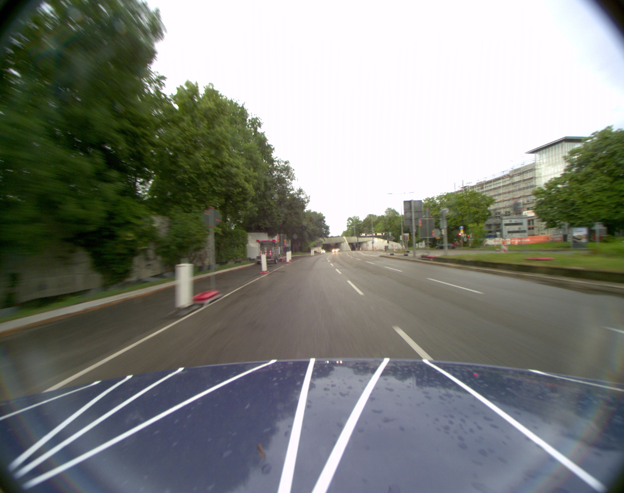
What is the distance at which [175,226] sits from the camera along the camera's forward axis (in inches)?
543

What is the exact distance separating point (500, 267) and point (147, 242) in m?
17.7

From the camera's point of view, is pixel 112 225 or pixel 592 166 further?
pixel 592 166

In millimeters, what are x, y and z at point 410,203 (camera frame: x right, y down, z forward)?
(10143, -4742, 22765)

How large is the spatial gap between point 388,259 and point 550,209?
30.3m

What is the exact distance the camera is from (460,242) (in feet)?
194

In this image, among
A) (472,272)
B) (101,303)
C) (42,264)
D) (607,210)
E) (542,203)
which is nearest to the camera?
(101,303)

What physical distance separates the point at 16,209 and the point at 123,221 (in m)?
3.09

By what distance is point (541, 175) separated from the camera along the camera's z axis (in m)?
52.5

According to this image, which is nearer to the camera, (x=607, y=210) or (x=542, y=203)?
(x=607, y=210)

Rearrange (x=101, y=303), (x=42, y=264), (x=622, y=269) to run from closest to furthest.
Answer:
(x=101, y=303) → (x=622, y=269) → (x=42, y=264)

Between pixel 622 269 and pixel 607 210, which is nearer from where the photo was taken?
pixel 622 269

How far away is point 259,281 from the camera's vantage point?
1194cm

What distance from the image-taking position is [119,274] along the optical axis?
10.7 m

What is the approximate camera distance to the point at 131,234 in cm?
1086

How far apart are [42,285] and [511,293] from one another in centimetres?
1819

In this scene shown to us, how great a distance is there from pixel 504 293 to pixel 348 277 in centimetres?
690

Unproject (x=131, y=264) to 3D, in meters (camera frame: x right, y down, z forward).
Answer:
(-9.39, 0.82, 11.32)

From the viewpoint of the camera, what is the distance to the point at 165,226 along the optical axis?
1311 centimetres

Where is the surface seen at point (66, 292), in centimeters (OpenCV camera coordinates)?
(-1115, 198, 990)

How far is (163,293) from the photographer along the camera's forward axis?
9.23 m

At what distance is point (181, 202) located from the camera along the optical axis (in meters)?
15.1

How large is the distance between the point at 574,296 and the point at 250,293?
36.1 feet
